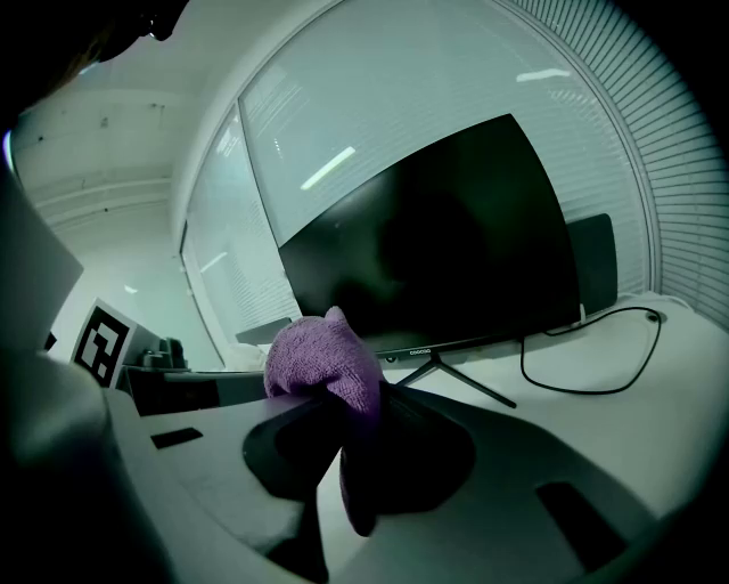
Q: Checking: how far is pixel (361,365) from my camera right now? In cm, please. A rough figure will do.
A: ~9 cm
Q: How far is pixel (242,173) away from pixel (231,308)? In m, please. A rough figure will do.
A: ~0.92 m
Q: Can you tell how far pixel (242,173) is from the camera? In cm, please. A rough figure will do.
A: ~69 cm
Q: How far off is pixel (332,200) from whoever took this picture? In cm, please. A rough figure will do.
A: ~54 cm
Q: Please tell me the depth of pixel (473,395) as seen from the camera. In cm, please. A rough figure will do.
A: ~28 cm
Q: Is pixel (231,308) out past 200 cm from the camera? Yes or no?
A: No
